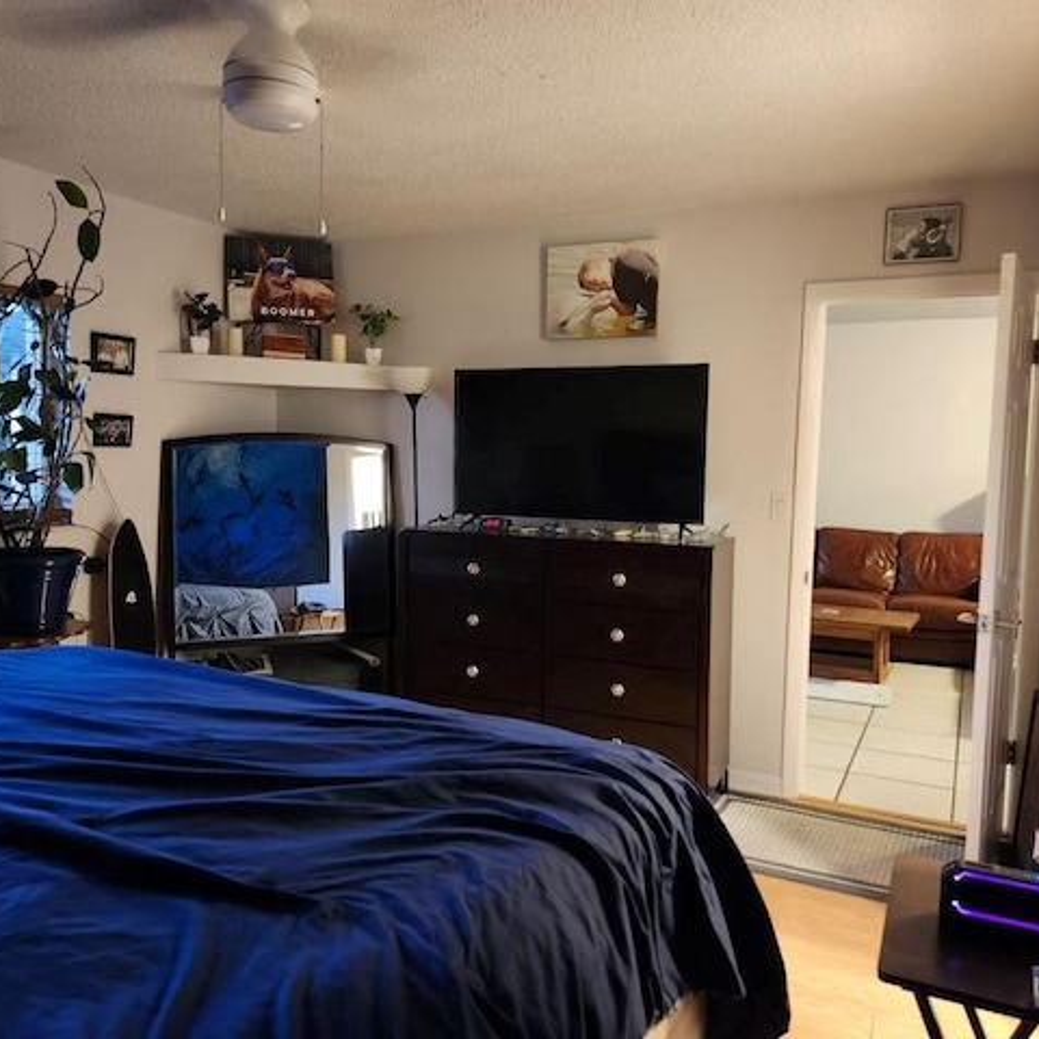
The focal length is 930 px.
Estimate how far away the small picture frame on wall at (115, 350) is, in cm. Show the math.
Opposite edges: (89, 353), (135, 353)
Real size ≈ 18.2 cm
Apparent size = 135 − 89 = 46 px
Depth = focal length × real size / apparent size = 930 × 18.2 / 46 = 368.0 cm
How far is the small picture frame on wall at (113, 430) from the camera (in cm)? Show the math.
Opposite edges: (87, 425), (134, 425)
Real size ≈ 18.4 cm
Apparent size = 134 − 87 = 47 px
Depth = focal length × real size / apparent size = 930 × 18.4 / 47 = 364.1 cm
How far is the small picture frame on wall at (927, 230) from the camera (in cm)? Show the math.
Opposite edges: (884, 234), (961, 234)
Real size ≈ 28.2 cm
Apparent size = 961 − 884 = 77 px
Depth = focal length × real size / apparent size = 930 × 28.2 / 77 = 340.6 cm
